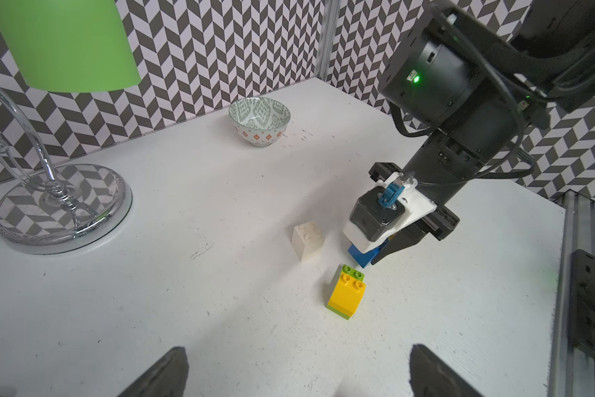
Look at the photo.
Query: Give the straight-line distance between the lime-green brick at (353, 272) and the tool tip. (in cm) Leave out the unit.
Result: 20.3
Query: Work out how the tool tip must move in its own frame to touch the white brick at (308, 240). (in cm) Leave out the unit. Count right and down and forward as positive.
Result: (+3.2, +7.0, +19.1)
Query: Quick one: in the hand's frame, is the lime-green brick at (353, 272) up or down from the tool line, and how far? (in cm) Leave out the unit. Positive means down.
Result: +9.3
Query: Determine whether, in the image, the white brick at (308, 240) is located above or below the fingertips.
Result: above
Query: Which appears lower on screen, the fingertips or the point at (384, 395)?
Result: the point at (384, 395)
